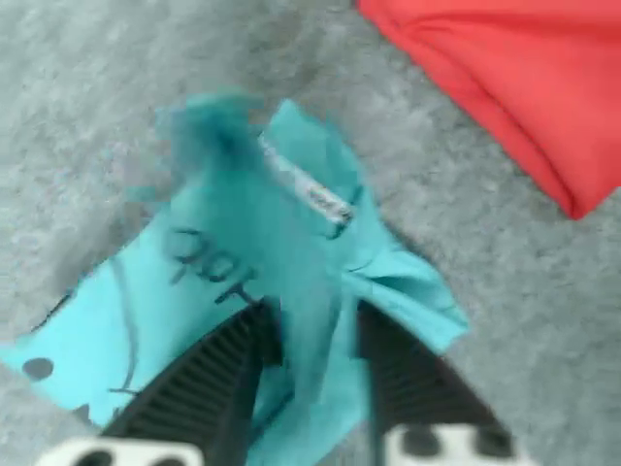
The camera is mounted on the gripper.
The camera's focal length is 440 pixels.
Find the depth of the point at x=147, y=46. 15.7 cm.
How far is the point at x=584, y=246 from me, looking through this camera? 17.2 cm.
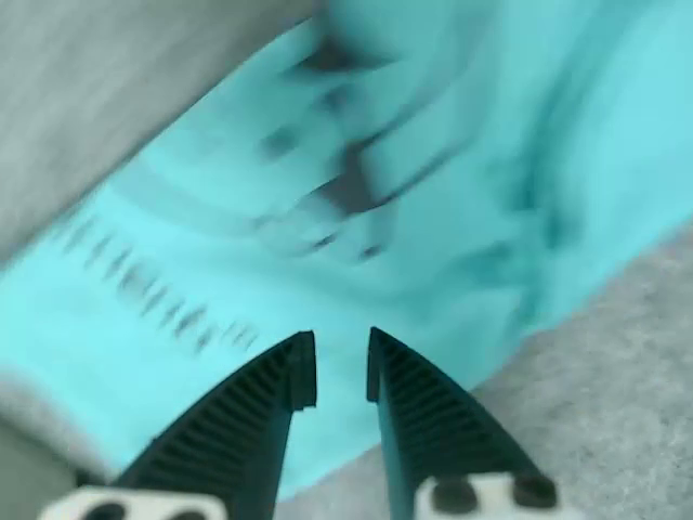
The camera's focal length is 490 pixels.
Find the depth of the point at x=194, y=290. 18.0 cm.
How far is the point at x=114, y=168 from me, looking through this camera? 15.7 cm.
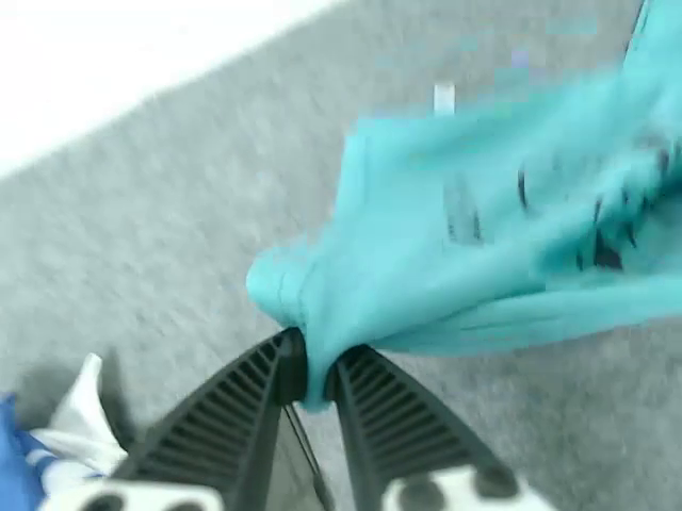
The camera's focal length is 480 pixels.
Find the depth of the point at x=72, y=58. 36.1 cm.
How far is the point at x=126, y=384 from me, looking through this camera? 31.3 cm.
